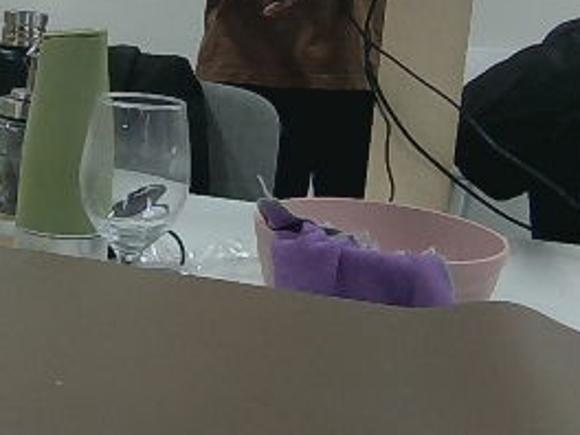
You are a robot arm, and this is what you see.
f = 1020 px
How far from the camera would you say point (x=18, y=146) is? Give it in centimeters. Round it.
Point (x=18, y=146) sits about 84 centimeters away.
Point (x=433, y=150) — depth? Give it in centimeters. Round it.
I'd estimate 118 centimeters.
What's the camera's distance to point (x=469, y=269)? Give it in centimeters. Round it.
I'd estimate 75 centimeters.
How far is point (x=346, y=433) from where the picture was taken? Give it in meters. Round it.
Roughly 0.43 meters from the viewpoint.
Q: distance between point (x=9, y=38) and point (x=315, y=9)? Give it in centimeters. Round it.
Approximately 62 centimeters.
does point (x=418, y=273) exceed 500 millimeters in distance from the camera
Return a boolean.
true
